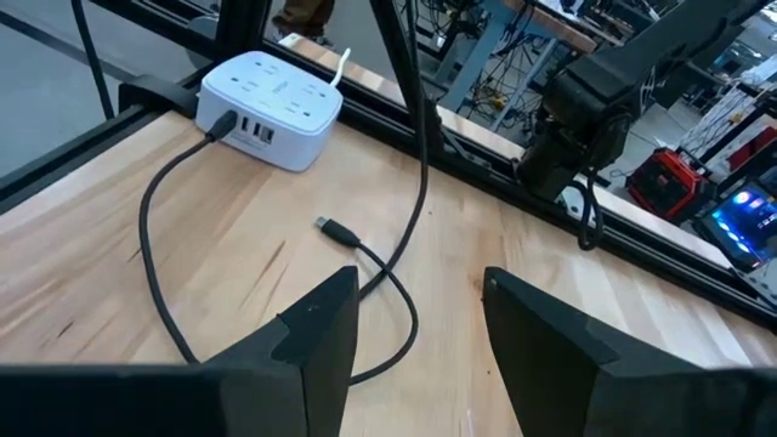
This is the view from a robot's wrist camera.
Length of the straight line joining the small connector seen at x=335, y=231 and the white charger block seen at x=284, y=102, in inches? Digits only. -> 4.5
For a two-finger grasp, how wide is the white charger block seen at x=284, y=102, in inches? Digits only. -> 3.9
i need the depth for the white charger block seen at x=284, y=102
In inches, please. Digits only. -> 12.4
